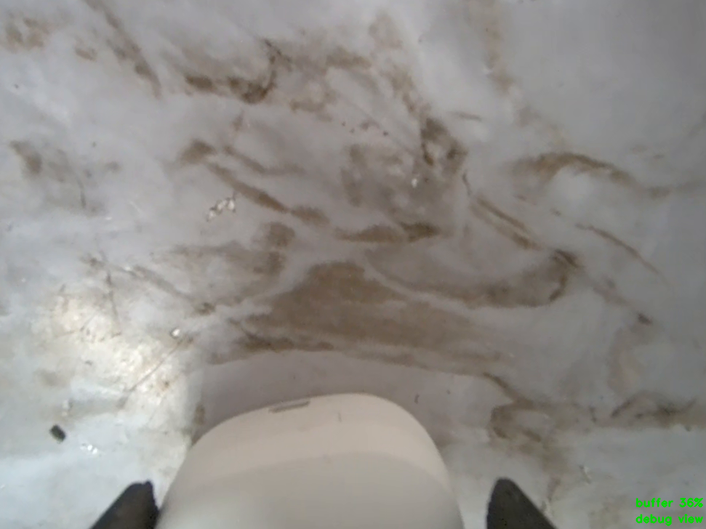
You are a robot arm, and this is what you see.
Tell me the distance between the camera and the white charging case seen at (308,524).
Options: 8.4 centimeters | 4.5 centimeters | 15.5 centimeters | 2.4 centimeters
8.4 centimeters
